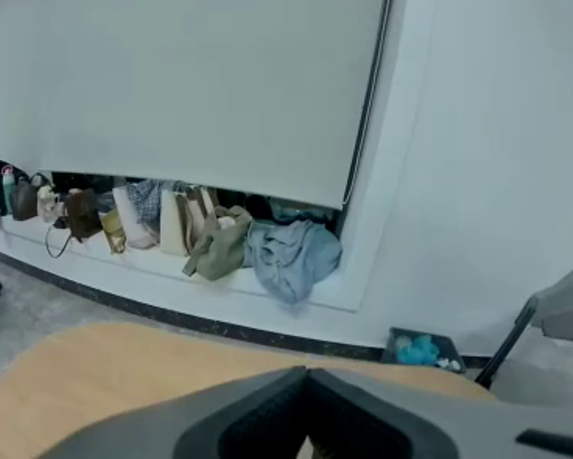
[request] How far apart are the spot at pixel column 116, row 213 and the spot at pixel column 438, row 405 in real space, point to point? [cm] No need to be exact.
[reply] 122 centimeters
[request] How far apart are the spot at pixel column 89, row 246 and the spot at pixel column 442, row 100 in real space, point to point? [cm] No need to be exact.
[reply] 145 centimeters
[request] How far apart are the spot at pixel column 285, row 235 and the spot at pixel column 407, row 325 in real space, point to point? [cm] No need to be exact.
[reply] 63 centimeters
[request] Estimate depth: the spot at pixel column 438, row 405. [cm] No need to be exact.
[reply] 6 centimeters
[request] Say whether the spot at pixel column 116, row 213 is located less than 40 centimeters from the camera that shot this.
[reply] no
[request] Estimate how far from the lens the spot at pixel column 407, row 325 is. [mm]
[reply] 849 millimeters
